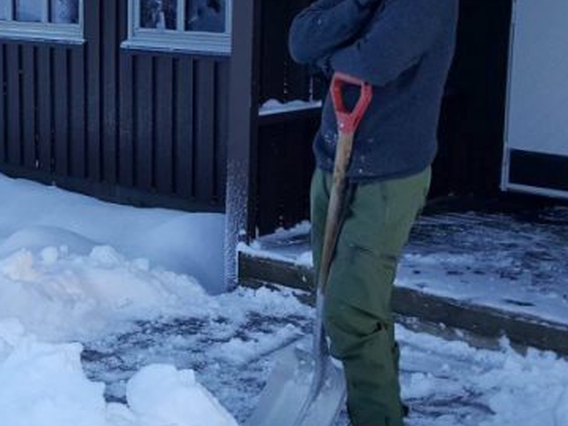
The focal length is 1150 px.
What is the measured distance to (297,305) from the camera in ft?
20.2

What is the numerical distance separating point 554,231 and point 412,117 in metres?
3.39

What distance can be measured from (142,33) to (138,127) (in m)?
0.71

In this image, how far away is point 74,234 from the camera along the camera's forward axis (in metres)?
7.23

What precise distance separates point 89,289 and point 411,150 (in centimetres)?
256

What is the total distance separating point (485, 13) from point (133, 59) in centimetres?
257

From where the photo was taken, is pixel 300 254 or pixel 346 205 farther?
pixel 300 254

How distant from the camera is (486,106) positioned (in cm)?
808

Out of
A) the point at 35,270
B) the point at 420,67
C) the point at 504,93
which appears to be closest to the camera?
the point at 420,67

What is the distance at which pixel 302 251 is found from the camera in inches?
249

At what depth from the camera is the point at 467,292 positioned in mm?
5713

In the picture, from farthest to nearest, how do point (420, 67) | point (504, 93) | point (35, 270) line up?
point (504, 93)
point (35, 270)
point (420, 67)

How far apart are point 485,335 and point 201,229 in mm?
2442

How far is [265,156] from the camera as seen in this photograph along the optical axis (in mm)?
6535

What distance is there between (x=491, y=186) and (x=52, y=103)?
3552 millimetres

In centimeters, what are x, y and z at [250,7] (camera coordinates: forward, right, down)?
(610, -18, -109)

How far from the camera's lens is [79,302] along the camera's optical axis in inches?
231

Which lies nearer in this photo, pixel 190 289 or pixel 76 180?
pixel 190 289

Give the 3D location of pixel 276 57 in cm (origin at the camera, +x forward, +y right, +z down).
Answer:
(650, -4, -87)

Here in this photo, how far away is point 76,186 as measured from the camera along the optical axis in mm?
9351

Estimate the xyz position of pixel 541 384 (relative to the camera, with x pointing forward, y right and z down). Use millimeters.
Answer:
(5142, 1062, 713)

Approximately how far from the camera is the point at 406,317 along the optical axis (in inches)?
230

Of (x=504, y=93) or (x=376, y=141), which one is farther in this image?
(x=504, y=93)
